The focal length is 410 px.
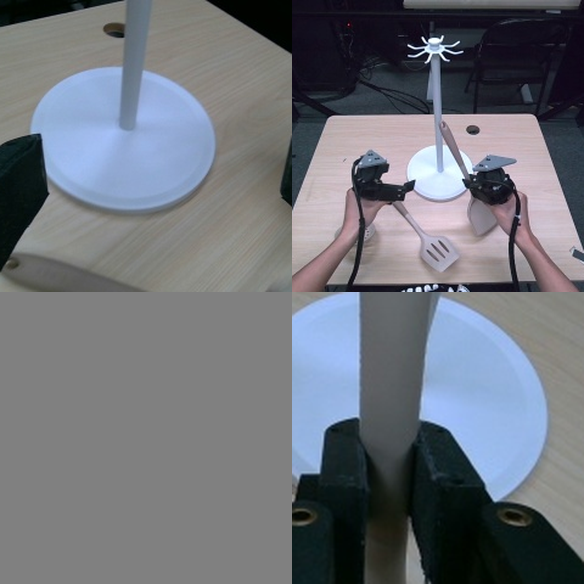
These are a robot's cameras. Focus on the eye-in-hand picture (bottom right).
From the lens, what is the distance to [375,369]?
0.227ft

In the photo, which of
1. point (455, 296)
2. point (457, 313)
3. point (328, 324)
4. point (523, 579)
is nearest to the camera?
point (523, 579)

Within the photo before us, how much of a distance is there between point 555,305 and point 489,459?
0.648 ft

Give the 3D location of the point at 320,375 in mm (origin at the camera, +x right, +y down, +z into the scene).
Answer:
(-83, -45, 279)

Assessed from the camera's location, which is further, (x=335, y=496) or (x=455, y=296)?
(x=455, y=296)

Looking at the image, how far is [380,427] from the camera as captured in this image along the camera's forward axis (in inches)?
2.92

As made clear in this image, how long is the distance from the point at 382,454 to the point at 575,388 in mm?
292

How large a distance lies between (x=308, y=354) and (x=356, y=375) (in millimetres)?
40

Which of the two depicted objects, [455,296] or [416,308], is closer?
[416,308]

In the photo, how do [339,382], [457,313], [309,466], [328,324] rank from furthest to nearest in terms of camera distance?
[457,313]
[328,324]
[339,382]
[309,466]

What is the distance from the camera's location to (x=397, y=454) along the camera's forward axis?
0.08 meters

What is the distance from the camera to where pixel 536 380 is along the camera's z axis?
0.32 meters

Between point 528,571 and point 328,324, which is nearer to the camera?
point 528,571

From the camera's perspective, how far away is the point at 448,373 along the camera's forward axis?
1.007 ft

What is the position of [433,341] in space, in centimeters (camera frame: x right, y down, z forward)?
(-0.5, -7.5, 32.1)

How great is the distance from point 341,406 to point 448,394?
0.252ft

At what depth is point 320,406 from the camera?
26.5 centimetres

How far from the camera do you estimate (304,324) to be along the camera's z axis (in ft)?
0.99

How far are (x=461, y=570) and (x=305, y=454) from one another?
0.614 ft

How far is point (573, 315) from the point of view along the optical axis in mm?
397

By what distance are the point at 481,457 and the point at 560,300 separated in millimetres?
210

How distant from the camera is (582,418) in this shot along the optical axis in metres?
0.33

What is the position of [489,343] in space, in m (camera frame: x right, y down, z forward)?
(0.038, -0.074, 0.333)
